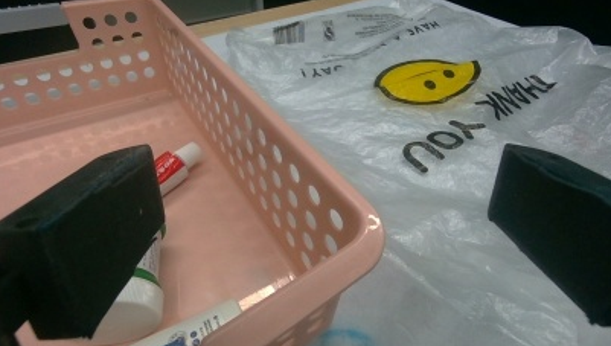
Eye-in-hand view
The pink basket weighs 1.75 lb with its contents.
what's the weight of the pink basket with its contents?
It weighs 1.75 lb with its contents.
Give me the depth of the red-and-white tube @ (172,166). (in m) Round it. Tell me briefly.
0.22 meters or so.
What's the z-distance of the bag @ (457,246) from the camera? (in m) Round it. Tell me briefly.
Estimated at 0.20 meters.
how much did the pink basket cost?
can't tell from the photo
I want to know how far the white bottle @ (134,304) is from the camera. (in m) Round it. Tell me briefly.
Estimated at 0.14 meters.
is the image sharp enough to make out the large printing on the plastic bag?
Yes, it's a bit soft and grainy but the large printing is still legible.
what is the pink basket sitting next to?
a plastic bag with a smiley face
